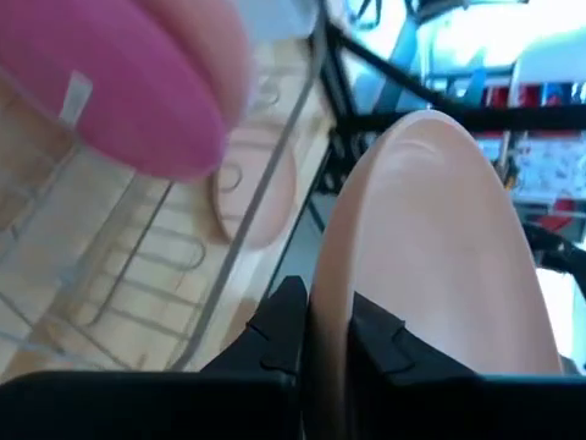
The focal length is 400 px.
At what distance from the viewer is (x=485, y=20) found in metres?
3.50

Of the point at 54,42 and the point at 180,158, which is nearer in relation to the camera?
the point at 54,42

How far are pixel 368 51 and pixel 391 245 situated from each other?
62.8 centimetres

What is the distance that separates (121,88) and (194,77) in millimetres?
40

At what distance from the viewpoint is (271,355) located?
0.204 ft

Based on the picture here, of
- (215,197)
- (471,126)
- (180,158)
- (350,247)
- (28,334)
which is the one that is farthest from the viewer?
(471,126)

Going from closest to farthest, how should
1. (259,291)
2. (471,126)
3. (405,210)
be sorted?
(405,210)
(259,291)
(471,126)

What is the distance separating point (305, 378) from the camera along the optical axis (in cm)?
7.7

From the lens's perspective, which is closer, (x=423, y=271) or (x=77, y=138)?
(x=423, y=271)

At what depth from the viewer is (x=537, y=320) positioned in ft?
0.65

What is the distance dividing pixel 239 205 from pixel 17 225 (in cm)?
29.2

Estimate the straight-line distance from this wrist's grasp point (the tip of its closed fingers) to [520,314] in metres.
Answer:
0.14

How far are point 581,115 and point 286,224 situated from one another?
519 millimetres

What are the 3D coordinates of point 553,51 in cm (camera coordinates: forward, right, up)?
(345.4, 220.7, 142.5)

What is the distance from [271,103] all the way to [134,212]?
0.29 metres

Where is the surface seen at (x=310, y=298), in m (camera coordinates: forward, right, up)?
(0.088, 0.004, -0.017)

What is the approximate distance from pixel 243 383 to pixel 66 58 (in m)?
0.22

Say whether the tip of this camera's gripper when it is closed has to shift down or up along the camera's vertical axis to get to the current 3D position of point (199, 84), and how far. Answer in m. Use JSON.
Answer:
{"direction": "up", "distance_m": 0.092}

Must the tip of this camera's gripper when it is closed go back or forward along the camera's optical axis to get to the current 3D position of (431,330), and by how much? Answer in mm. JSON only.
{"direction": "forward", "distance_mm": 61}

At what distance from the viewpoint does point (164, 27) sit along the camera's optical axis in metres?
0.18

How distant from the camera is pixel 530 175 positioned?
401.2 centimetres

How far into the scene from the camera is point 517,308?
198mm

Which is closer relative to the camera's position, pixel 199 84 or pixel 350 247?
pixel 350 247

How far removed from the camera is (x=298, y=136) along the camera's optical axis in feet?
2.26

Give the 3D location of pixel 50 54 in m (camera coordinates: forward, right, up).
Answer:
(0.200, -0.127, 0.087)

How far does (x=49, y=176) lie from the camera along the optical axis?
0.33 metres

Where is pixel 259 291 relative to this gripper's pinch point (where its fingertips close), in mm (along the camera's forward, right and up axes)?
(519, -59, -94)
